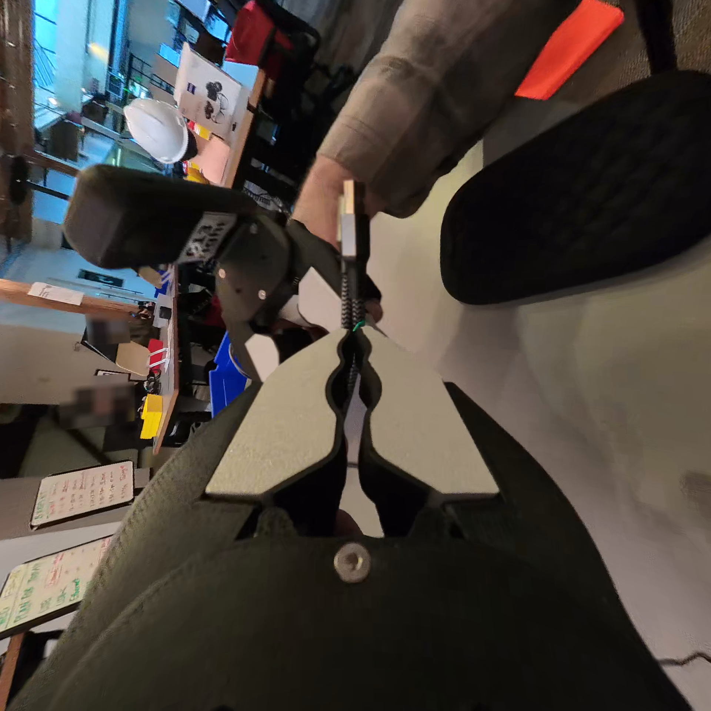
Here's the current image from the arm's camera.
In this picture, how far from the camera is point (431, 493)? It's 6.3 cm away.
Where along the depth axis is point (637, 426), counting from the camera? Looks like 18.3 cm.
Point (43, 38) is how far from the camera? Roughly 453.9 cm from the viewpoint.
Compute the depth of point (396, 210) in camera coordinates. About 25.9 cm from the camera.
Camera-to-point (334, 450) range? That's 7.2 cm.
Tell me the distance between point (334, 450) and point (637, 426). Estimated: 21.2 cm.
